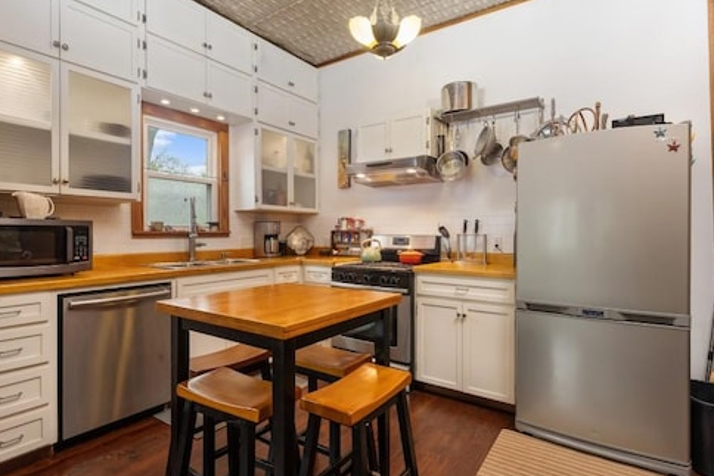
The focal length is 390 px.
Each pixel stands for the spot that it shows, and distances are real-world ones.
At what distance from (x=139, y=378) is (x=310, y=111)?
2.94 meters

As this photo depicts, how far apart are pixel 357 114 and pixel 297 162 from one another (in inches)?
31.5

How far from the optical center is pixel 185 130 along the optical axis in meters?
3.41

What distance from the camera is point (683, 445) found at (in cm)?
193

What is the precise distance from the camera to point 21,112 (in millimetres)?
2162

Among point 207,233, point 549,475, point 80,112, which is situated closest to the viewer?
point 549,475

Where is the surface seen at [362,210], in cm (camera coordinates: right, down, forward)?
(5, -29, 398)

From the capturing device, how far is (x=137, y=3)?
2.65 m

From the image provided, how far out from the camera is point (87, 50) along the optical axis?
2.41 m

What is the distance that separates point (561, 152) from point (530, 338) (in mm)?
1076

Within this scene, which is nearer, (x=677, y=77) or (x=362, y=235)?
(x=677, y=77)

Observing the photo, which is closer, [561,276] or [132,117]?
[561,276]

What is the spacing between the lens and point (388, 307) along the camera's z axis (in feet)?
5.60

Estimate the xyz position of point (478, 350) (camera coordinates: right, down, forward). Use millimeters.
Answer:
(818, 752, 2650)

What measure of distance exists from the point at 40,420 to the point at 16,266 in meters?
0.79

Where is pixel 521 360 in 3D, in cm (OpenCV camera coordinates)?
(97, 72, 233)

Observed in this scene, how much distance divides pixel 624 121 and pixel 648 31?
3.49 ft

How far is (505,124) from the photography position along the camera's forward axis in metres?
3.24

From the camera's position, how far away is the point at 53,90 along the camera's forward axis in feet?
7.47

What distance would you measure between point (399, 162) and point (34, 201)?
249 centimetres

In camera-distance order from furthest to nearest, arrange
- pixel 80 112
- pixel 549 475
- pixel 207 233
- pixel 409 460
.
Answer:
pixel 207 233
pixel 80 112
pixel 549 475
pixel 409 460

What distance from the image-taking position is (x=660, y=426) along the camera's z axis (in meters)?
1.97
